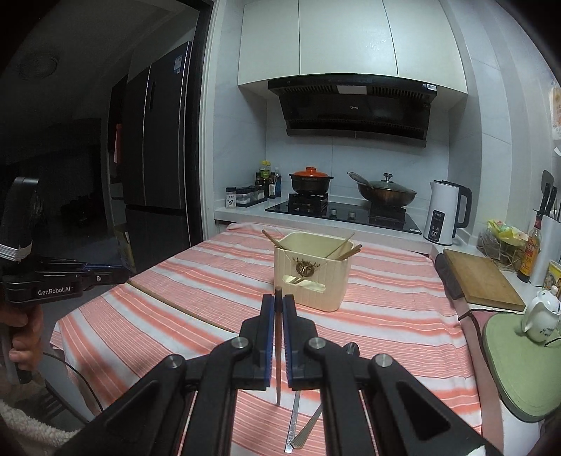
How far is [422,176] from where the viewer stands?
3.543 ft

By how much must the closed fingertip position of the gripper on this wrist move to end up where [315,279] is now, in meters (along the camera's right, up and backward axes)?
(0.078, -0.038, -0.302)

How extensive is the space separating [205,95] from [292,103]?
20.82 inches

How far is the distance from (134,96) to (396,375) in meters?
1.88

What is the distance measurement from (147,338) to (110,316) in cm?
13.4

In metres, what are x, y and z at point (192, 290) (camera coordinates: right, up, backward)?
(-0.212, -0.121, -0.503)

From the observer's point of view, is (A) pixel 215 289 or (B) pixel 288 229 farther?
(B) pixel 288 229

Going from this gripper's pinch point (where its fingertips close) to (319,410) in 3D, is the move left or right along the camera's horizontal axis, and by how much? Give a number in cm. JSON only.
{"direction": "right", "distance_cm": 5.7}

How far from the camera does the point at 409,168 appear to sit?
43.48 inches

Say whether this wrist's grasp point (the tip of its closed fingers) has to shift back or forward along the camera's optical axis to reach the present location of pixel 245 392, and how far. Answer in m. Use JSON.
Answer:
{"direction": "forward", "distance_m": 0.128}

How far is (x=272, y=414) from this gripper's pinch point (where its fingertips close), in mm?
218

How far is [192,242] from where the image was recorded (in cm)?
114.0

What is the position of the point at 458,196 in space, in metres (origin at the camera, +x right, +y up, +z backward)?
(0.691, 0.175, -0.591)

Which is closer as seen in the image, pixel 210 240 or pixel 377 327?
pixel 377 327

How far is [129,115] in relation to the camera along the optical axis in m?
1.14

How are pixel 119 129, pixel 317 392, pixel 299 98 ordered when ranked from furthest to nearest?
pixel 119 129 > pixel 299 98 > pixel 317 392

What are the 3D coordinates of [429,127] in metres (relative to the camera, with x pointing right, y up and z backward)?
(0.952, 0.716, -0.950)

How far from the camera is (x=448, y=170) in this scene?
972 millimetres

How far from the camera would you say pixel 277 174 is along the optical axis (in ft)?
4.70

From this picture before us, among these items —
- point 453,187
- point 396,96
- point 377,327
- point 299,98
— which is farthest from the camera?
point 299,98

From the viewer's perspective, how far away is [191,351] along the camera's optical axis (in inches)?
12.74

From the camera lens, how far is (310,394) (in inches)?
10.06

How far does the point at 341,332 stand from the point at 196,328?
0.931ft

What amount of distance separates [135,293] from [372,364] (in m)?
0.57

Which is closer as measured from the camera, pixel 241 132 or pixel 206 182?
pixel 206 182

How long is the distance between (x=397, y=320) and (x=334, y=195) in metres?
1.11

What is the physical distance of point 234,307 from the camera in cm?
45.2
